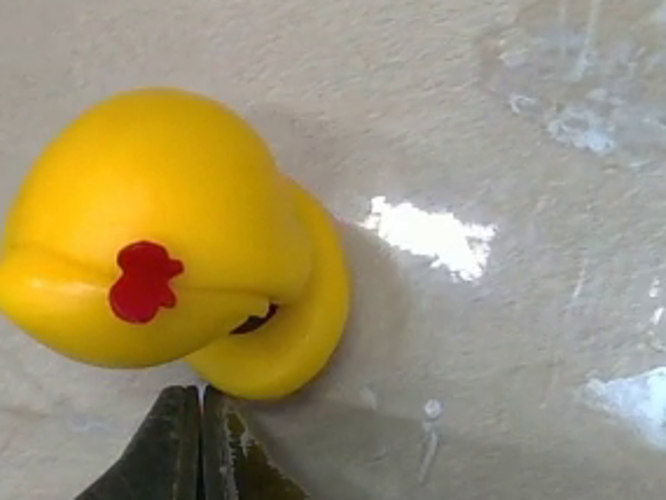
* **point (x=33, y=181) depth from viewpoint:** 11 centimetres
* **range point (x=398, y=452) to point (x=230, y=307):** 4 centimetres
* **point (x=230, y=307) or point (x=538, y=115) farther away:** point (x=538, y=115)
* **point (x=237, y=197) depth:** 11 centimetres
